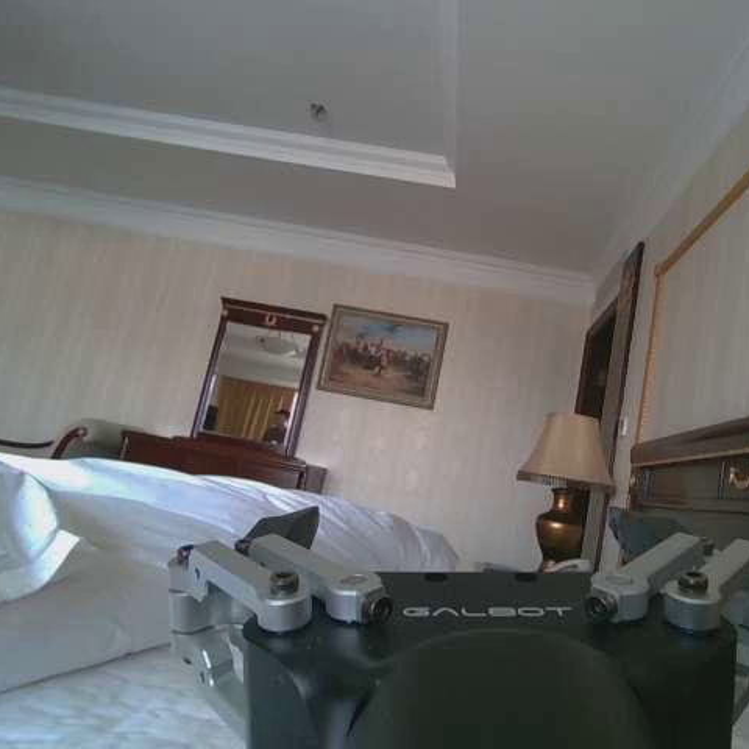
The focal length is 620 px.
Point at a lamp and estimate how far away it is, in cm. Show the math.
Pixel: (565, 461)
Edge pixels: (548, 416), (581, 543)
Span in pixels = √((581 − 548)² + (543 − 416)²) = 131 px
Physical span ≈ 55.9 cm
Distance from the camera = focal length × physical span ÷ span in pixels = 620 × 55.9 ÷ 131 = 264.6 cm
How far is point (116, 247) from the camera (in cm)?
428.7
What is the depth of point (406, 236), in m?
4.060
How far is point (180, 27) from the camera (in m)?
2.596
